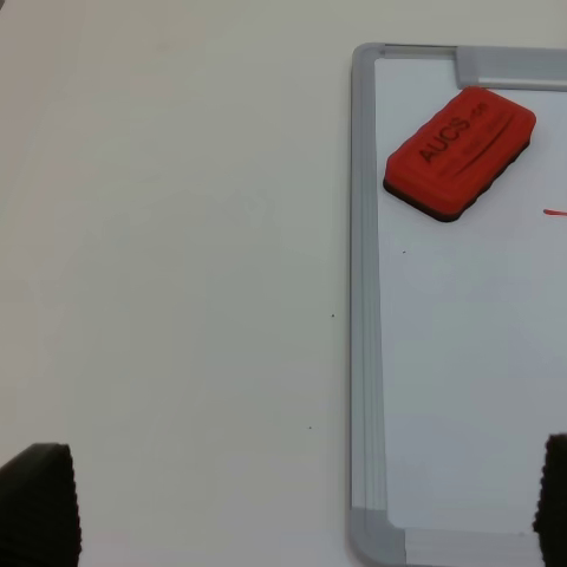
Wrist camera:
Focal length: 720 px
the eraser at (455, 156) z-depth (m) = 0.464
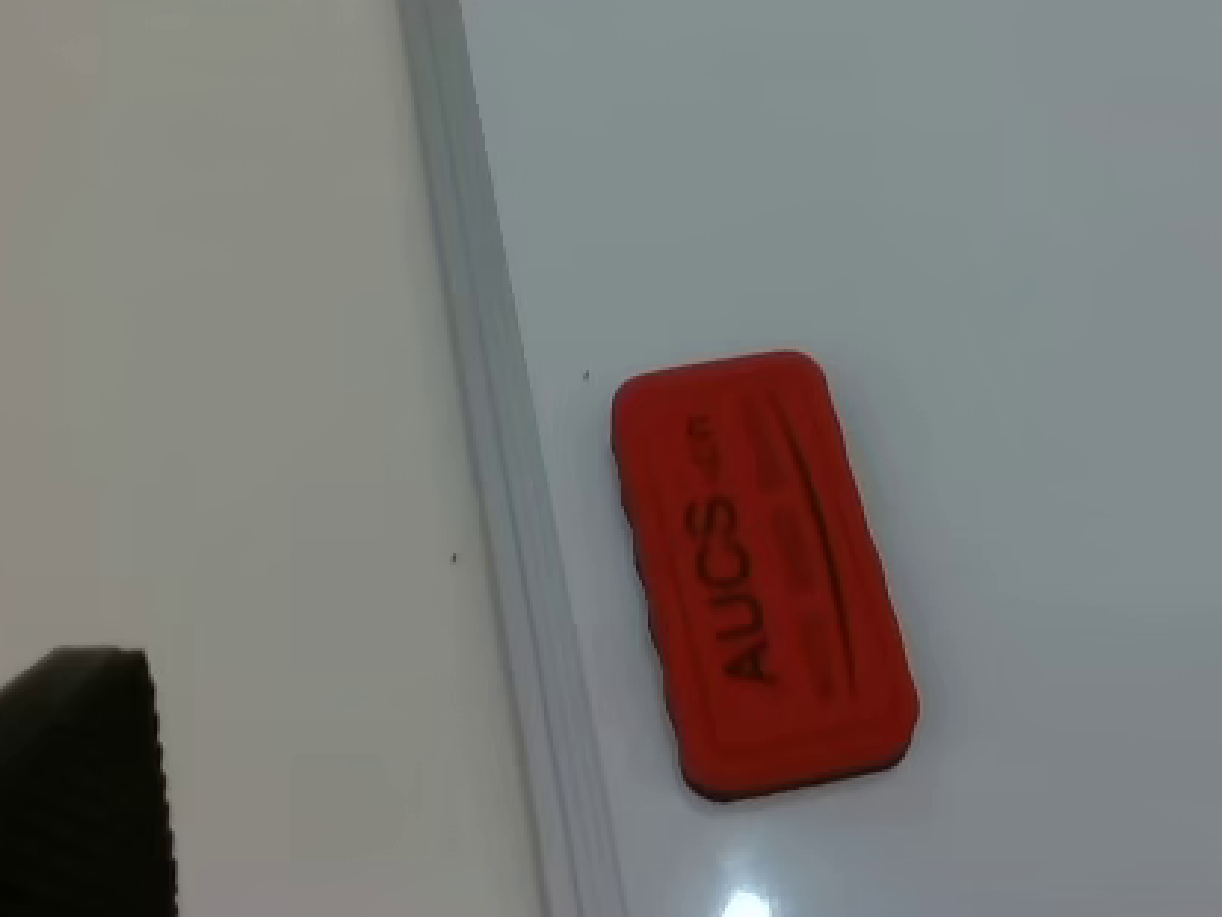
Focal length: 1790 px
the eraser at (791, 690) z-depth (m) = 0.420
